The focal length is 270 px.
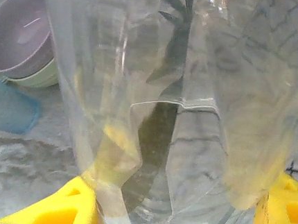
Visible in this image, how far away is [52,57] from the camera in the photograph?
16.21 inches

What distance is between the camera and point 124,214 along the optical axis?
0.06m

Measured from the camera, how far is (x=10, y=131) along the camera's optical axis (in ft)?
1.57

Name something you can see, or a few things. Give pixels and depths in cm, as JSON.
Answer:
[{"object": "pale green bowl", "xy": [41, 74], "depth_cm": 42.5}]

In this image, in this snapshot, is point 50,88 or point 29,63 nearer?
point 29,63

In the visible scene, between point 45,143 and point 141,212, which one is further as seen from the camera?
point 45,143

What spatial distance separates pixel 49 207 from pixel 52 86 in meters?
0.45

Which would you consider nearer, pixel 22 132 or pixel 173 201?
pixel 173 201

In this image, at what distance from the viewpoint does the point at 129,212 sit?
63 millimetres

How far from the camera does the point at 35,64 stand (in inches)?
15.89

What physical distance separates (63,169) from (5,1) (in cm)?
29.2

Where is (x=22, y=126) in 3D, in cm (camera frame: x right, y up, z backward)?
(-20.9, -2.3, -47.4)

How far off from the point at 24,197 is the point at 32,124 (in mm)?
117

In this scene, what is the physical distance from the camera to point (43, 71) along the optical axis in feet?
1.37

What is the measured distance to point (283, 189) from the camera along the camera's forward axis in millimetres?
80

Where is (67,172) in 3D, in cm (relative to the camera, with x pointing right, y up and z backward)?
(-11.9, -8.8, -42.0)

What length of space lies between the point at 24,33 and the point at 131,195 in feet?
1.64

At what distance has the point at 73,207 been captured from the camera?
0.08m
